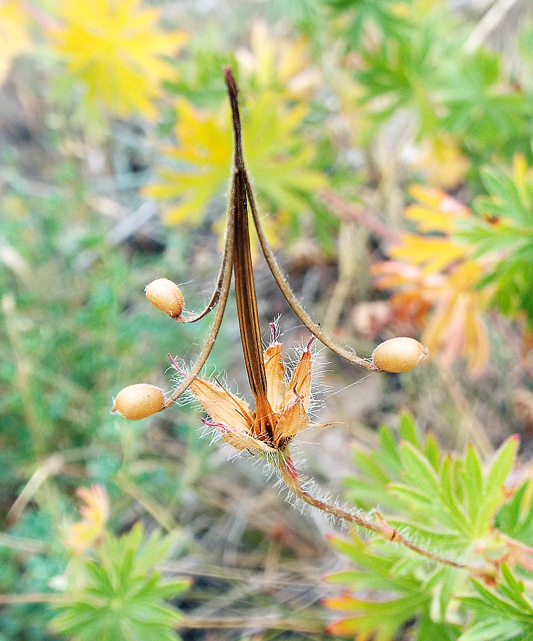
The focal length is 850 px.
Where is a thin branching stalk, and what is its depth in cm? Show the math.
Location: (362, 522)
Endpoints: (276, 466), (491, 575)
Apparent size = √((491 - 276)² + (575 - 466)²) = 241 px
True size ≈ 2.1 cm
Depth = focal length × true size / apparent size = 850 × 2.1 / 241 = 7.4 cm
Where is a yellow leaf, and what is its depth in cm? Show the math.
Location: (215, 154)
Endpoints: (145, 188), (310, 144)
Apparent size = √((310 - 145)² + (188 - 144)²) = 171 px
True size ≈ 2.9 cm
Depth = focal length × true size / apparent size = 850 × 2.9 / 171 = 14.4 cm
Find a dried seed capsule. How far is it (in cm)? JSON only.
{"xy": [399, 354], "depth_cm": 6.6}
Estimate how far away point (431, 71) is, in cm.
15.1
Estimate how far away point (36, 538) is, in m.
0.127
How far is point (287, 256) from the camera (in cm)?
19.0
